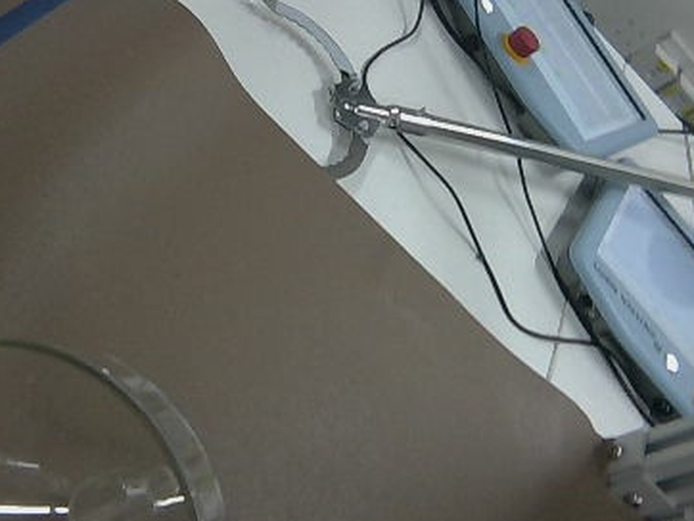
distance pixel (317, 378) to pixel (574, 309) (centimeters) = 42.0
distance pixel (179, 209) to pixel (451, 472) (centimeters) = 17.3
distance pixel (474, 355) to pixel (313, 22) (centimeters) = 33.9
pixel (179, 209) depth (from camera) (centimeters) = 38.0
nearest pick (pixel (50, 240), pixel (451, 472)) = pixel (50, 240)
